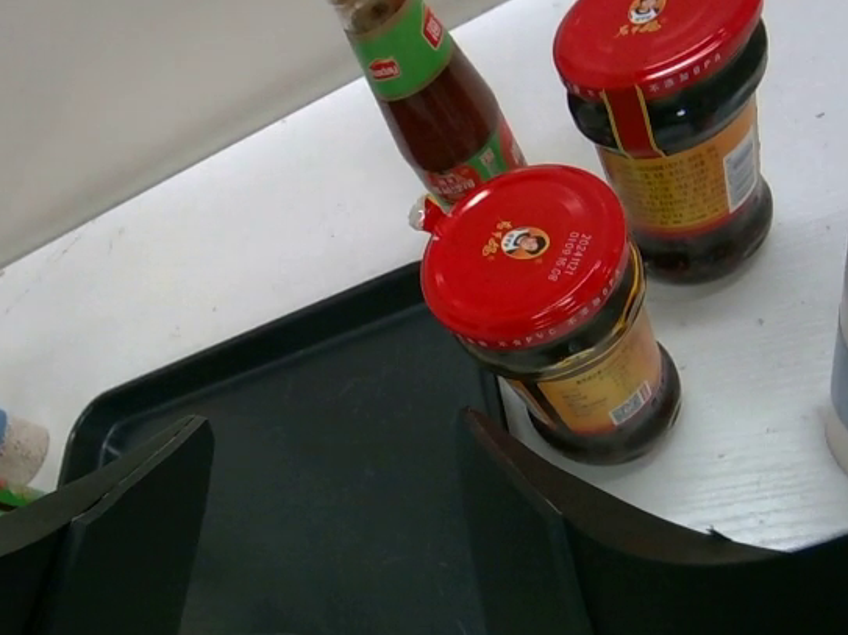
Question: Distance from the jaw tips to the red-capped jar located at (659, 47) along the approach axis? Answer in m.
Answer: 0.122

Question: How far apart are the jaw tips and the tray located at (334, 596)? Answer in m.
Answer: 0.202

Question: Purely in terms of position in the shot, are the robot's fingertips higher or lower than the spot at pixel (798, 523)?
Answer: higher

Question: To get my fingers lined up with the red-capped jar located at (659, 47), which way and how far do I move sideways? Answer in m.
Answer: right 0.106

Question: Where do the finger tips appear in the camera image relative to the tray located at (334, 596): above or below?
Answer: above

